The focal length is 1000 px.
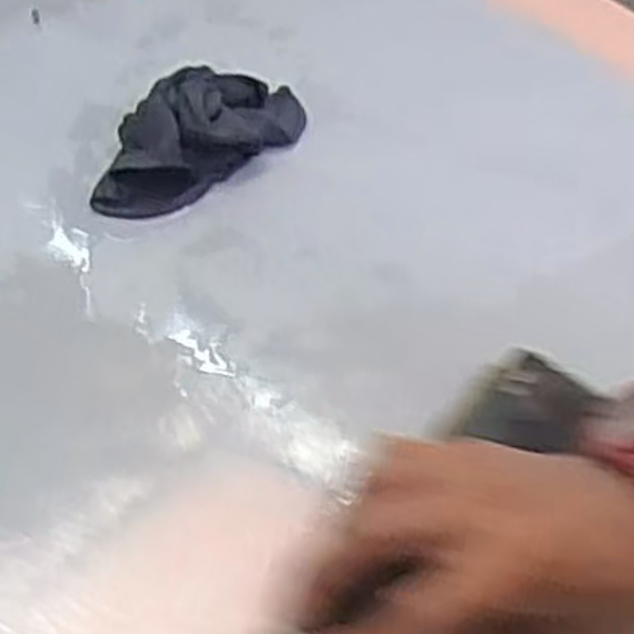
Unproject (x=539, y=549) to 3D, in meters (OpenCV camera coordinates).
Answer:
(0.082, 0.086, 0.386)

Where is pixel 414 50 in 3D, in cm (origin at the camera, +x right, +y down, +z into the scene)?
(8.0, -22.0, 82.3)

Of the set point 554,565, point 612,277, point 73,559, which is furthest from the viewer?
point 612,277

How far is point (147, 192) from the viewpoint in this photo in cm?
60.9

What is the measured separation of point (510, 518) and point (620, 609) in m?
0.056

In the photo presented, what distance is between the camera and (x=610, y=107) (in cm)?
83.1

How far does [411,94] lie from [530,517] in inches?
17.50

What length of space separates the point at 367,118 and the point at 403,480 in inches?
15.30

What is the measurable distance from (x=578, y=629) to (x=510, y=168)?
41.1cm

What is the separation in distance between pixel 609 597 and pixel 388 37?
54.6 centimetres

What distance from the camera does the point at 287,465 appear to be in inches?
19.44

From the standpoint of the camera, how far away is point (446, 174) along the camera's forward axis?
72.0 centimetres

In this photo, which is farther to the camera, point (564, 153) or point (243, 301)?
point (564, 153)

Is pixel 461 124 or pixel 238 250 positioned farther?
pixel 461 124

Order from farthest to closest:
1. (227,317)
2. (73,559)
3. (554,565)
(227,317), (73,559), (554,565)

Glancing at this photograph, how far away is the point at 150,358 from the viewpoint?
1.697 feet

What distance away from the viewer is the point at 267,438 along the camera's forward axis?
49.9 cm

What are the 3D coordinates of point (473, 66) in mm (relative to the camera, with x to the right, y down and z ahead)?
(130, -208, 833)

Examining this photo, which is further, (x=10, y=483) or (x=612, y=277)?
(x=612, y=277)

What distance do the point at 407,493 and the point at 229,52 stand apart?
1.480 ft

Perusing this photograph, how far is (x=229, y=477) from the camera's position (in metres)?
0.484

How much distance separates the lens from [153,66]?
0.735 metres

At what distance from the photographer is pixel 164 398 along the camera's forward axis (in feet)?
1.646
